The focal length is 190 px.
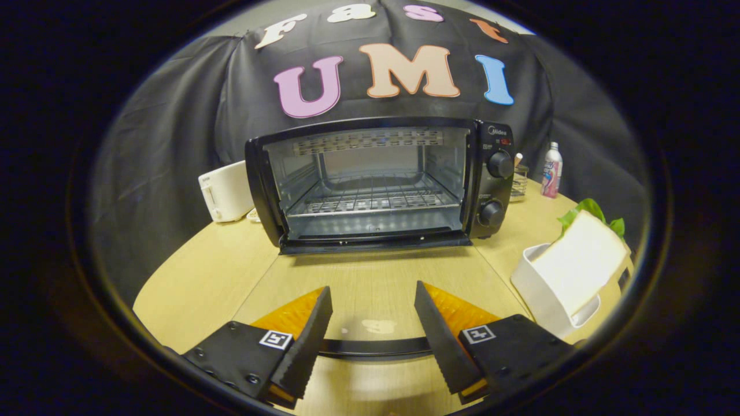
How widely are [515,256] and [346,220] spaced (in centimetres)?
26.4

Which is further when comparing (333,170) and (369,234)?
(333,170)

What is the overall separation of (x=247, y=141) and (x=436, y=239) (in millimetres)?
288

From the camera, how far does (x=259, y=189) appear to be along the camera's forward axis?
20.3cm

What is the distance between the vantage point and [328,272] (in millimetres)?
239

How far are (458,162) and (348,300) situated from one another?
245 mm

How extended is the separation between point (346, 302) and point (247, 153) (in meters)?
0.237

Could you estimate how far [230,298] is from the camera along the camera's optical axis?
0.185 meters

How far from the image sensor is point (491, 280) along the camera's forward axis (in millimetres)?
188

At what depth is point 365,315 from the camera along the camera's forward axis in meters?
0.171

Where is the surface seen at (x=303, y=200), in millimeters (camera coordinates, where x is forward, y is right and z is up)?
(302, -120, 29)

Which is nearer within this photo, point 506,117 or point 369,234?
point 369,234

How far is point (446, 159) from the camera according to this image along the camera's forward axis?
27.5cm

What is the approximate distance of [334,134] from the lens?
0.190m

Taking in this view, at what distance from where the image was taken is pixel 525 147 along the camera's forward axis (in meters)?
0.597

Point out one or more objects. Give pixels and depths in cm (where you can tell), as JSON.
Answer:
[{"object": "sandwich", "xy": [574, 263]}, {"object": "oven", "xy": [370, 185], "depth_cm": 42.8}]

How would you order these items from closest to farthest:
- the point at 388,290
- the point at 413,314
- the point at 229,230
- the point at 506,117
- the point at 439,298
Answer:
1. the point at 439,298
2. the point at 413,314
3. the point at 388,290
4. the point at 229,230
5. the point at 506,117

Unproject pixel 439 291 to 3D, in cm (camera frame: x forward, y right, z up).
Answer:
(12.3, 4.8, -6.4)
